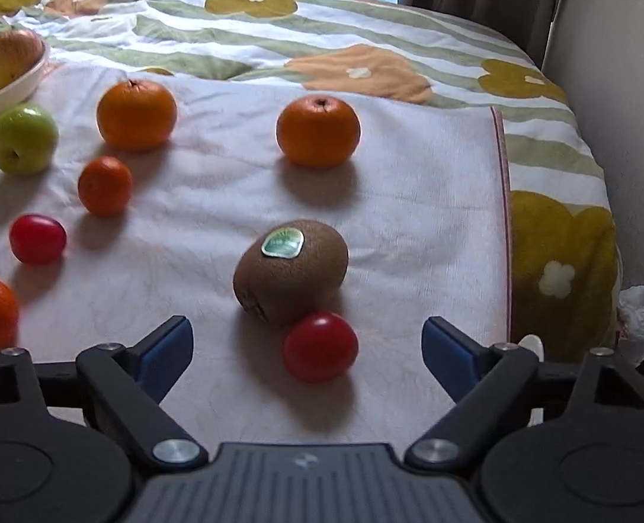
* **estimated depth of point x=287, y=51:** 843 millimetres
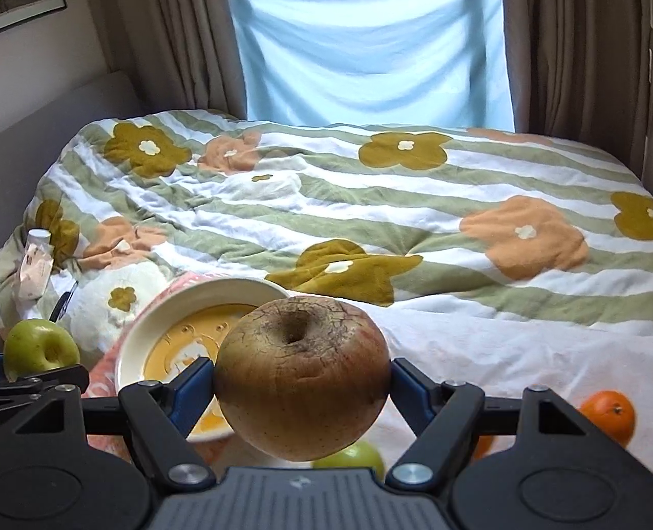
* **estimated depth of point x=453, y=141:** 1046 millimetres
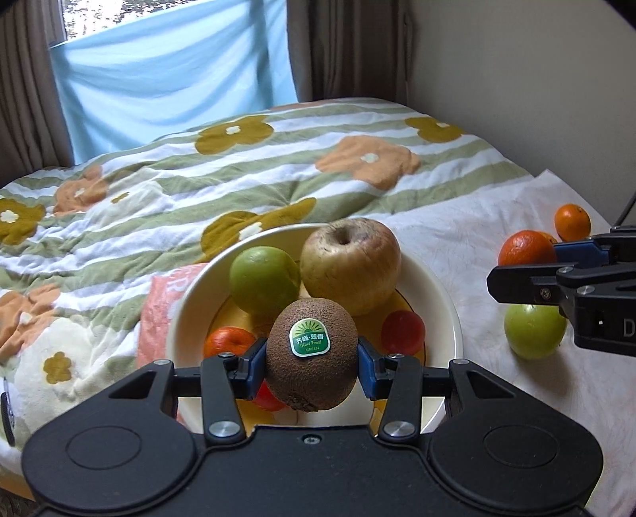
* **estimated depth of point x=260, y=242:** 244 millimetres
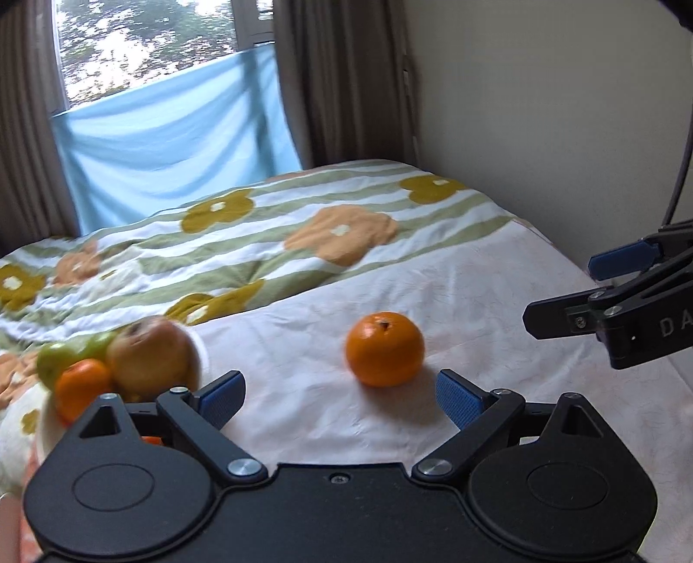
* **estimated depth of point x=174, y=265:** 791 millimetres
